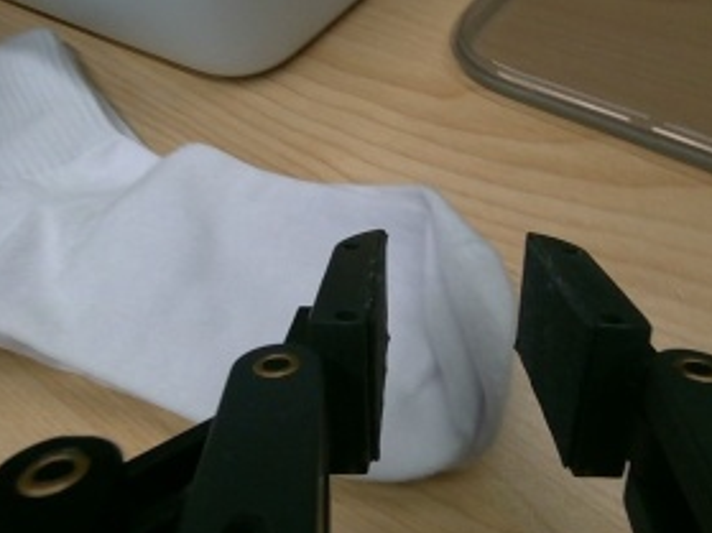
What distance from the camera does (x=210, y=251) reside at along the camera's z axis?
18.1cm

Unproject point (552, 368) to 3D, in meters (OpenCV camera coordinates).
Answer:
(0.030, 0.015, 0.081)

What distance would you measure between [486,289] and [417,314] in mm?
20

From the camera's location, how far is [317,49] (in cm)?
24.5

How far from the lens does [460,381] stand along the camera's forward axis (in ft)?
0.425

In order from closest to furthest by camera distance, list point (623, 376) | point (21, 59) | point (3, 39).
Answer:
point (623, 376) → point (21, 59) → point (3, 39)

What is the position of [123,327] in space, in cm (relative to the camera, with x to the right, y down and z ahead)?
(-6.7, 1.8, 16.9)

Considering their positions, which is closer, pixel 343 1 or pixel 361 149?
pixel 361 149

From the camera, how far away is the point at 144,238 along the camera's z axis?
7.23 inches

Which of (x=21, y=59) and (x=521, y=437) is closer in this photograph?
(x=521, y=437)

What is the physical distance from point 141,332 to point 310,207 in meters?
0.063

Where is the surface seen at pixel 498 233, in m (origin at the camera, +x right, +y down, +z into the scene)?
(0.047, -0.011, 0.178)

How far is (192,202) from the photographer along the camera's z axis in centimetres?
19.0

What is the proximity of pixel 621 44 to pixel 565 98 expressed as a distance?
0.139 feet

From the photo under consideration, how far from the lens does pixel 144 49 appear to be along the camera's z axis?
0.251m

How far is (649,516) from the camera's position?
0.065 m

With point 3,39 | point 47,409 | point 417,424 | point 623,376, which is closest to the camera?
point 623,376

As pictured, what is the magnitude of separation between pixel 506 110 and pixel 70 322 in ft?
0.541

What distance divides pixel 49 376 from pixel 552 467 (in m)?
0.145

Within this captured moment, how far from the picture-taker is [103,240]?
0.184m

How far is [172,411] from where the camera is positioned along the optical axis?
15.3cm

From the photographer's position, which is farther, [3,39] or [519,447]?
[3,39]
